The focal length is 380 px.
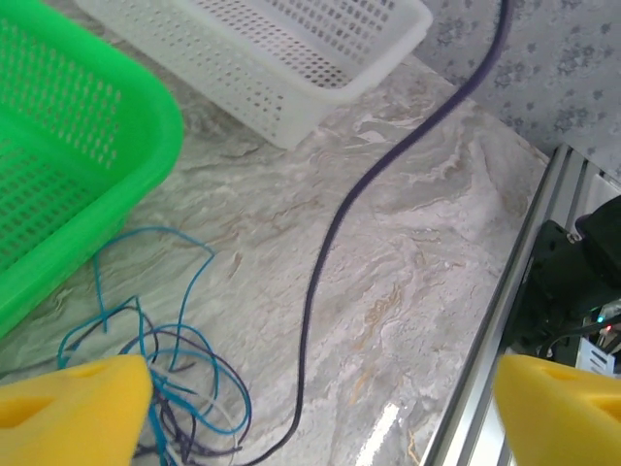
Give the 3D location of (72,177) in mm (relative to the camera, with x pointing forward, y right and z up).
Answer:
(286, -184, 43)

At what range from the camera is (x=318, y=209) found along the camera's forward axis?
35.7 cm

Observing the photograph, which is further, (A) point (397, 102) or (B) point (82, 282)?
(A) point (397, 102)

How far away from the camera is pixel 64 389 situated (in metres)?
0.072

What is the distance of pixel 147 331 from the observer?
0.825 ft

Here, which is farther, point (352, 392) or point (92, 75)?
point (352, 392)

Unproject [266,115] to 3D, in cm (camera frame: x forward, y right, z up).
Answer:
(33.8, -4.3, 10.5)

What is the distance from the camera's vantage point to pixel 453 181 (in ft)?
1.476

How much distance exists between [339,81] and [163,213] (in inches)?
11.16

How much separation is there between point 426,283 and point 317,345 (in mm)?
126

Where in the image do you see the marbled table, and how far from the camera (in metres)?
(417, 282), 0.351 metres

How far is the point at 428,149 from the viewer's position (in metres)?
0.467

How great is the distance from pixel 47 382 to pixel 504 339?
362 mm

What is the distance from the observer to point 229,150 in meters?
0.358

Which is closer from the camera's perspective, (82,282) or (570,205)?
(82,282)

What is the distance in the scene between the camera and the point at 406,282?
13.59 inches

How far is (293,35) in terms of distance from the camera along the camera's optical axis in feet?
1.595

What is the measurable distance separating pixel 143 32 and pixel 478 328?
16.25 inches
